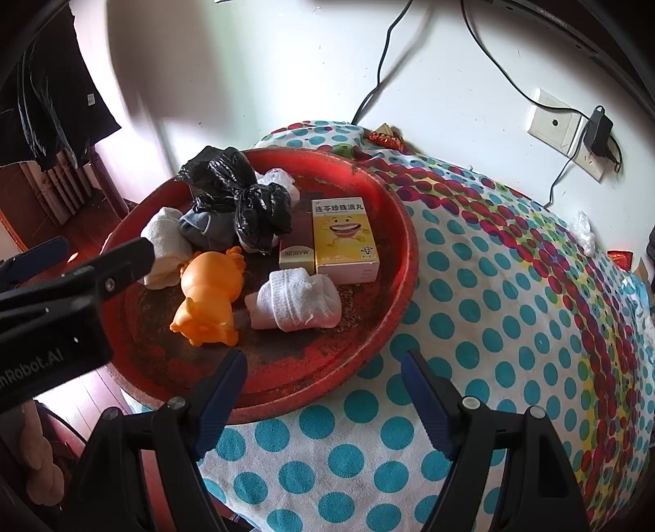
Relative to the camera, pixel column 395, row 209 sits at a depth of 23 centimetres.
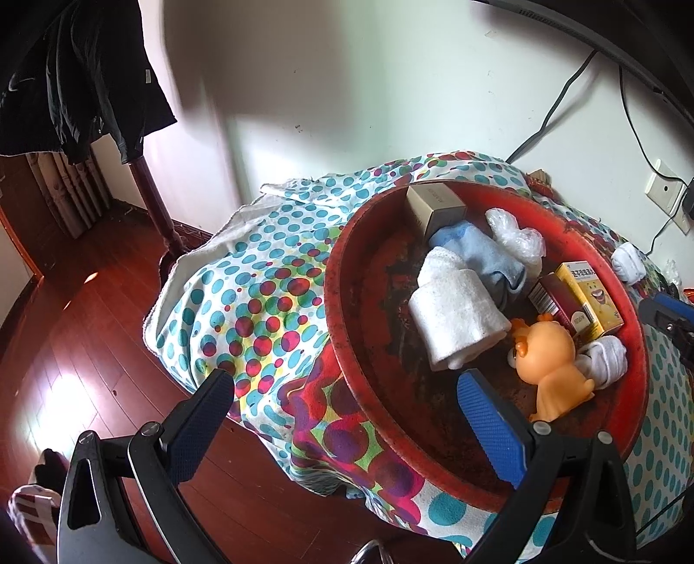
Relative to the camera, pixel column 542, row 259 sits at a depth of 25 centimetres.
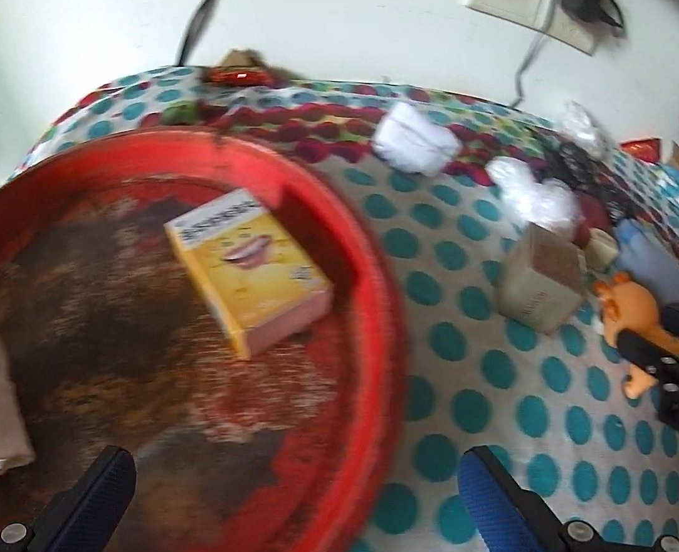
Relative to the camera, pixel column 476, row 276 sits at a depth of 24 centimetres.
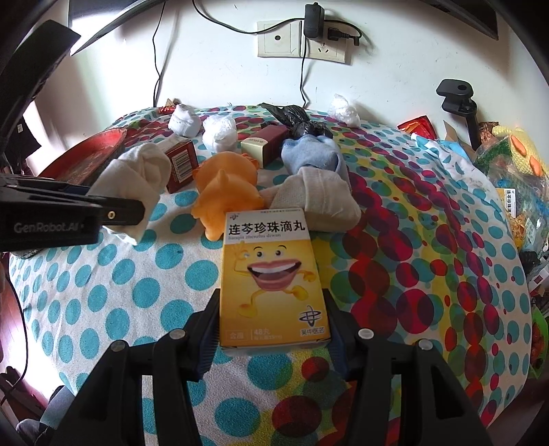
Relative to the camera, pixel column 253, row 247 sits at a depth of 12 centimetres.
